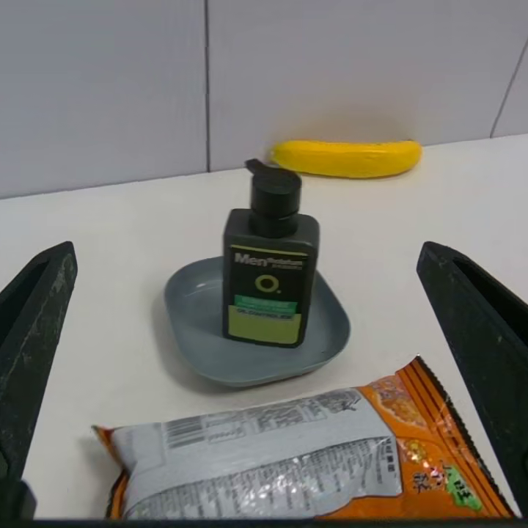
Tell me how wide the black Mentholatum face-wash bottle is. Tell me briefly.
Close to 6.1 centimeters.
